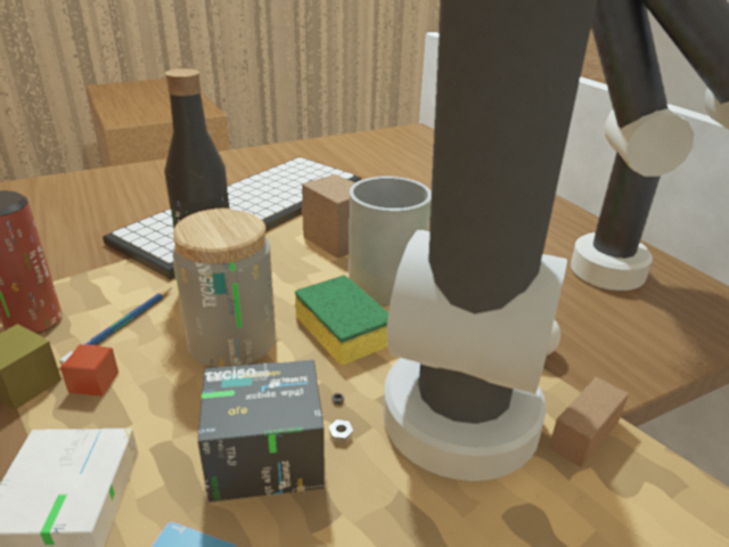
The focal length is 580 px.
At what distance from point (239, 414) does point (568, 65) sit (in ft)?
0.972

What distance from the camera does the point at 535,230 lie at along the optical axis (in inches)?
13.51

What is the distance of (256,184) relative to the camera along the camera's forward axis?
0.855 meters

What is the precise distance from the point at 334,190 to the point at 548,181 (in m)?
0.402

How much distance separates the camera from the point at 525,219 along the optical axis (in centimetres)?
33.3

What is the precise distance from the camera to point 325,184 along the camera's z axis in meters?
0.715

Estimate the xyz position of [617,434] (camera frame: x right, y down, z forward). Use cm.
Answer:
(20.9, 13.3, 47.9)

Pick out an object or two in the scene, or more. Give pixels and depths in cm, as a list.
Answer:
- can [24,269]: 53.2 cm
- pencil [123,320]: 58.0 cm
- box [588,421]: 44.6 cm
- sponge [342,318]: 55.0 cm

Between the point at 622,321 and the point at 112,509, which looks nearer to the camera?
the point at 112,509

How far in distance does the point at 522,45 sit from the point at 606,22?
1.093 feet

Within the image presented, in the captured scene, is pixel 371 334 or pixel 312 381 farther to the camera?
pixel 371 334

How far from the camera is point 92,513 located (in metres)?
0.374

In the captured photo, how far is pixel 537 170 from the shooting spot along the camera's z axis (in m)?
0.313

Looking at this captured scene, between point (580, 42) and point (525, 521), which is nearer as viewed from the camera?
point (580, 42)

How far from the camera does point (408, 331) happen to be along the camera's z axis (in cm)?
39.9

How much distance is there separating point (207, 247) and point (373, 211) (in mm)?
177

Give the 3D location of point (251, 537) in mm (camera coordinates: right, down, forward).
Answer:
(-76, 178, 392)

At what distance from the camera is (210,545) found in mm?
386
